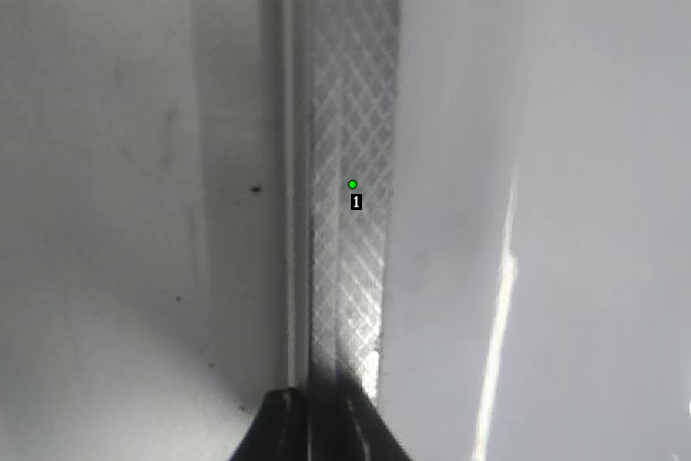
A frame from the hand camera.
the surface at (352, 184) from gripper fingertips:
5 centimeters
